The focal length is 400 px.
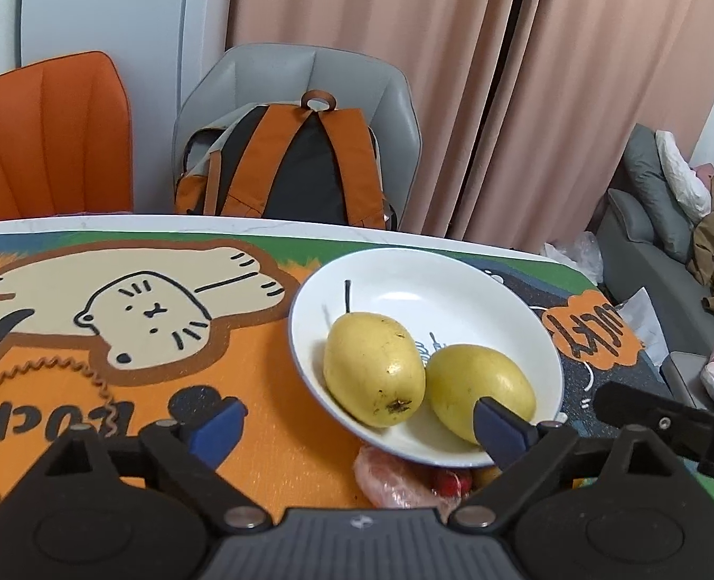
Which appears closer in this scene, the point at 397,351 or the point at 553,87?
the point at 397,351

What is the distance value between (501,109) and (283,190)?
3.752 ft

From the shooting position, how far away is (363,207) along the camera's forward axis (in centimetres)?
62.7

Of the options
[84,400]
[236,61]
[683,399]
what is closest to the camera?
[84,400]

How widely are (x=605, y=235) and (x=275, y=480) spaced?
6.643ft

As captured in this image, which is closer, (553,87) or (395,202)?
(395,202)

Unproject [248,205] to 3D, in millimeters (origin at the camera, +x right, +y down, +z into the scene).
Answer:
(-165, -130, 576)

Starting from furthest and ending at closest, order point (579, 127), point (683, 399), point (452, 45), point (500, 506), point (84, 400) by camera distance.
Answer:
1. point (579, 127)
2. point (452, 45)
3. point (683, 399)
4. point (84, 400)
5. point (500, 506)

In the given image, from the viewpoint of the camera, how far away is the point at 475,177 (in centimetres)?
153.6

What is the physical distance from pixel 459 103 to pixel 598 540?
1.54 meters

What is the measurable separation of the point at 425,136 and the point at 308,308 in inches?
53.22

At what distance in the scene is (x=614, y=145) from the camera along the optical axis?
1514 mm

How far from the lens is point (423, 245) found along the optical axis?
17.14 inches

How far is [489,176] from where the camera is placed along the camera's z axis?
1.54 meters

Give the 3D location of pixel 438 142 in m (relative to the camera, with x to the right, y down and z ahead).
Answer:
(0.314, -0.575, 1.428)

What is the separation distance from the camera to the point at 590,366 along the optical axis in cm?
33.0

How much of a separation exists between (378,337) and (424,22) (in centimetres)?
134.2

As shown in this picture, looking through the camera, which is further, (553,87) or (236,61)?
(553,87)

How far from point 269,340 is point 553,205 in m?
1.79

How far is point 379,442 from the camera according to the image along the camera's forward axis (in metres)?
0.20

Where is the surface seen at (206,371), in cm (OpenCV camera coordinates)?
(-10.5, 5.6, 25.6)

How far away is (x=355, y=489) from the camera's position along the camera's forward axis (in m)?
0.21

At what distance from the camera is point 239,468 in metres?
0.21
